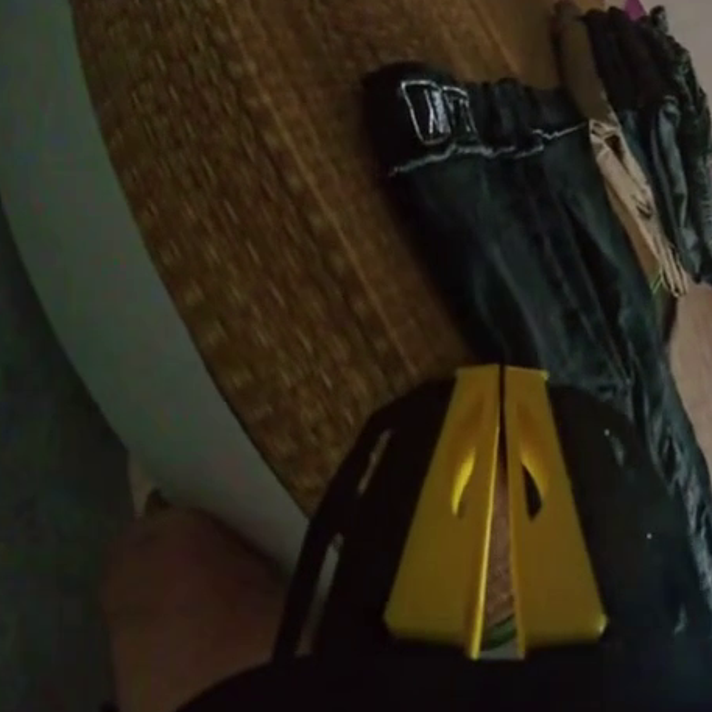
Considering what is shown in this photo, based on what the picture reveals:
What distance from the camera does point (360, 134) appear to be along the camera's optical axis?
0.18m

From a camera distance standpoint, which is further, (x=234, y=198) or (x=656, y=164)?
(x=656, y=164)

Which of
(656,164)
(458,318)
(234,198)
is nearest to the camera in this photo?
(234,198)

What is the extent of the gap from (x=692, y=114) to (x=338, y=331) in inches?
19.49

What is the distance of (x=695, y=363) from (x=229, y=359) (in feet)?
2.83

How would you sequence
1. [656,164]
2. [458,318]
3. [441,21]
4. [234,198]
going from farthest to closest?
1. [656,164]
2. [441,21]
3. [458,318]
4. [234,198]

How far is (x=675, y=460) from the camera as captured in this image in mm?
410

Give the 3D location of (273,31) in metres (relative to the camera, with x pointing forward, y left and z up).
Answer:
(0.162, 0.045, 0.134)

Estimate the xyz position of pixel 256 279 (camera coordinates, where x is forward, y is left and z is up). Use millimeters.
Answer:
(151, 34, 25)

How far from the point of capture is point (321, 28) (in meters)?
0.18

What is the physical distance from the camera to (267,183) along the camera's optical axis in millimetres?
153

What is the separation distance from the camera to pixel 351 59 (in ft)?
0.63

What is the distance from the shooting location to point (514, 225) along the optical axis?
23.0 centimetres

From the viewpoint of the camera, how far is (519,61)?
0.36 metres

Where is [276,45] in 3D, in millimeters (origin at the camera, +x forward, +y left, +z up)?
(162, 42, 127)

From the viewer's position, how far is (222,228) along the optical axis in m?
0.15

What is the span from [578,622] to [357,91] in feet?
0.71

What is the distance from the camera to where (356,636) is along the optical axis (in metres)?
0.06

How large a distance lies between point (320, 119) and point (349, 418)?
11.9 cm

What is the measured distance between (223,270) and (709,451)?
2.878ft

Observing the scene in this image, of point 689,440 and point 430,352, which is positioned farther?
point 689,440

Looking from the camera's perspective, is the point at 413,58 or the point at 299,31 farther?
the point at 413,58

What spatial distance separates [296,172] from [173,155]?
45mm
